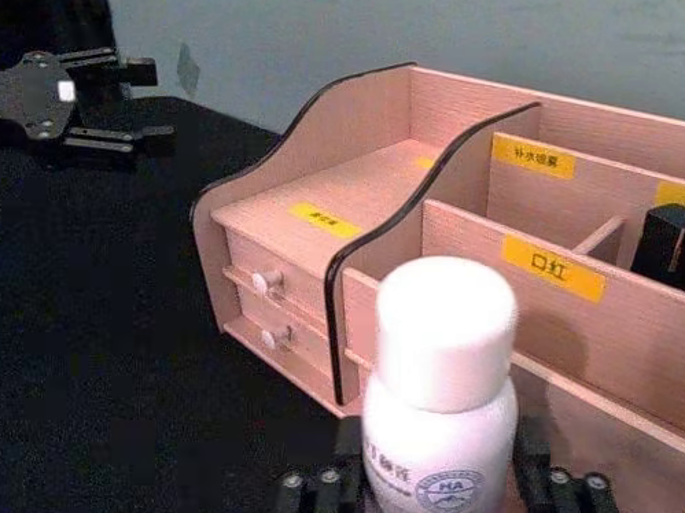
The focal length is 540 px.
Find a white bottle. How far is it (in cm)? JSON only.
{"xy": [441, 397], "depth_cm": 12.4}
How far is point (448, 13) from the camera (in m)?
0.452
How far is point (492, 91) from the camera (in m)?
0.350
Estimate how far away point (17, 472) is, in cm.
25.7
